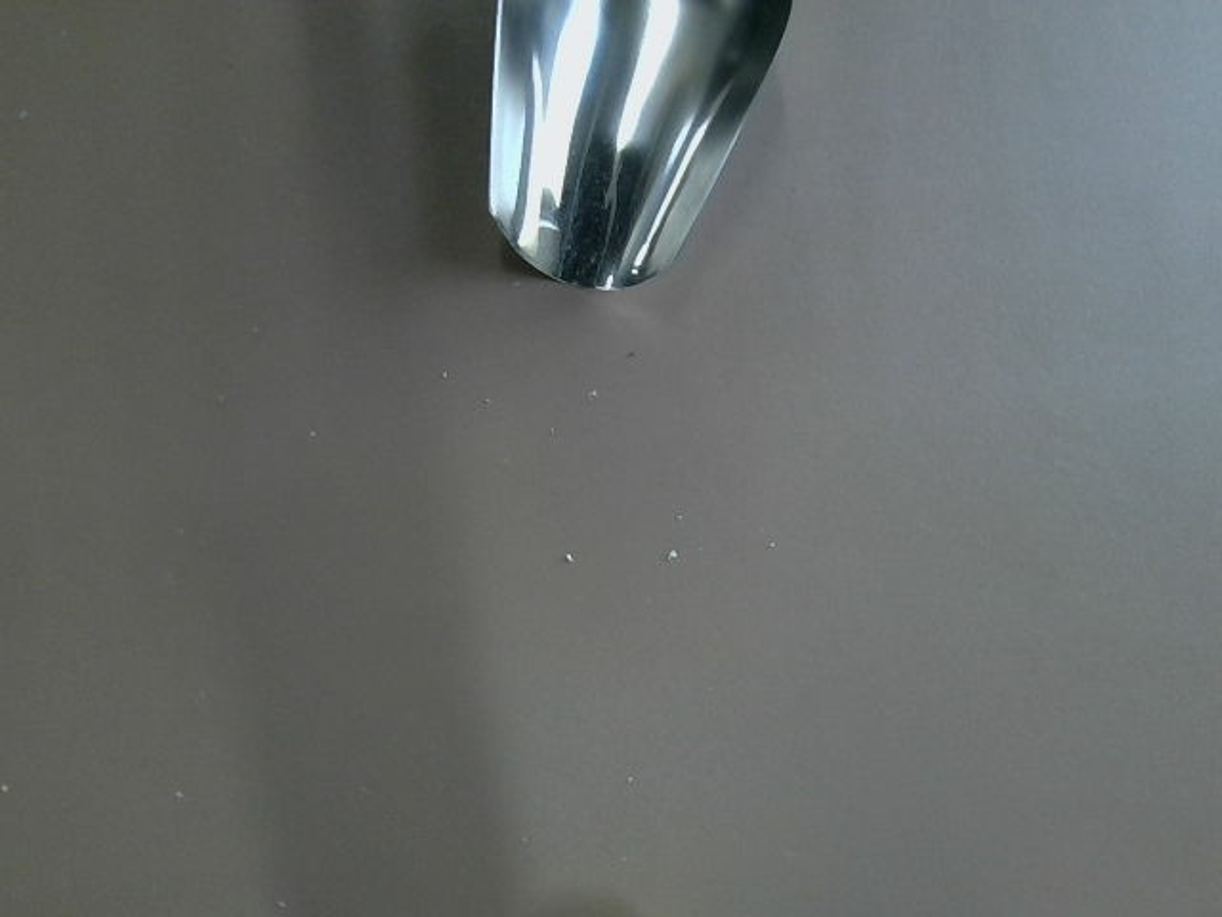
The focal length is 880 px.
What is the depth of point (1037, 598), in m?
0.340
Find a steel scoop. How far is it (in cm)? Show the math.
Location: (621, 96)
Edge pixels: (491, 138), (731, 146)
Span in pixels = sqrt((731 - 491)^2 + (146 - 138)^2) = 240 px
True span: about 8.5 cm
Distance from the camera = focal length * true span / span in pixels = 880 * 8.5 / 240 = 31.2 cm
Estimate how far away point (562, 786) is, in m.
0.337
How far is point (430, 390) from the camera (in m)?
0.332
